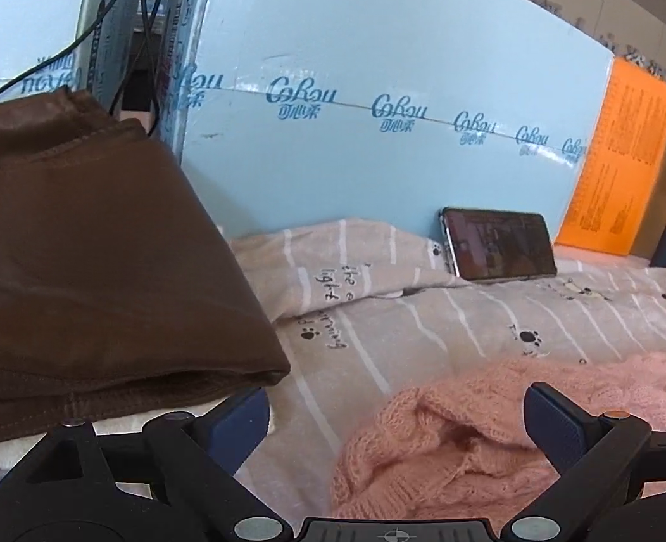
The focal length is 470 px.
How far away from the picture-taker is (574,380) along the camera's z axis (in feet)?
0.823

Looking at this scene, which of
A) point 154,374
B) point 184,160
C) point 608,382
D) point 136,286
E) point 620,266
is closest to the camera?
point 154,374

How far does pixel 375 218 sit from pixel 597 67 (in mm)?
323

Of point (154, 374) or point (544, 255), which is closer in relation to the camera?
point (154, 374)

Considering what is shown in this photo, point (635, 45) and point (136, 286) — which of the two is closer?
point (136, 286)

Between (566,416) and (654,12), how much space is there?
5.969 m

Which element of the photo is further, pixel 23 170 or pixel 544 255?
pixel 544 255

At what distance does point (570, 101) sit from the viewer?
44.5cm

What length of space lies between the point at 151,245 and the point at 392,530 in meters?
0.189

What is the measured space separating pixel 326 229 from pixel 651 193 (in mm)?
545

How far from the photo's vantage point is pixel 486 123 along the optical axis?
40.5cm

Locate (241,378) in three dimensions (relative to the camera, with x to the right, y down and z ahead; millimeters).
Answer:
(-41, 47, 204)

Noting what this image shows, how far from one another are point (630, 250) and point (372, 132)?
0.529m

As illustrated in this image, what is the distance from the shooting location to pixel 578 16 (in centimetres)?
387.4

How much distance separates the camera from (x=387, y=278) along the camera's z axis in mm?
336

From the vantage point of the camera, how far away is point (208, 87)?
0.942 feet

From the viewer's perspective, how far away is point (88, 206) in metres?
0.219

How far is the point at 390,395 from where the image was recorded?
0.248 metres

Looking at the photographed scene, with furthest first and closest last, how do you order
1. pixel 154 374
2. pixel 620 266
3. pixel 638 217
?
pixel 638 217, pixel 620 266, pixel 154 374

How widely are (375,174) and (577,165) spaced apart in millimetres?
284

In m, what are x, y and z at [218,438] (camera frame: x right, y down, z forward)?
(-0.027, 0.038, 0.103)

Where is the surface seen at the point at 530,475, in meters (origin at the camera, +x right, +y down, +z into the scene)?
(0.084, 0.090, 0.180)

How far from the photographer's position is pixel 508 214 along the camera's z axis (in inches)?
18.37
